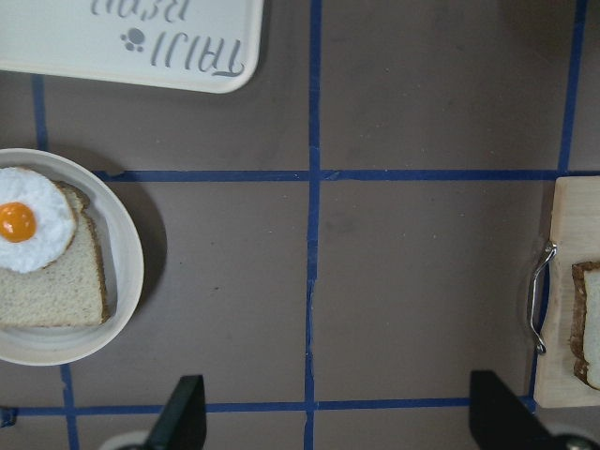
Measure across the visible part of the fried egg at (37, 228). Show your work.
Physical size ~ 8.3 cm
Edges: (37, 173), (37, 268)
Size in the image = 268 - 173 = 95 px
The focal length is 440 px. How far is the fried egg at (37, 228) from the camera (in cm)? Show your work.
Distance from the camera = focal length * physical size / size in the image = 440 * 8.3 / 95 = 38.4 cm
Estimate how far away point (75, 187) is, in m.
0.39
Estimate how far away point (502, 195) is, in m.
0.41
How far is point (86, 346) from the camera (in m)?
0.41
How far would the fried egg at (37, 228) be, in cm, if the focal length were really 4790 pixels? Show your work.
Distance from the camera = focal length * physical size / size in the image = 4790 * 8.3 / 95 = 418.5 cm
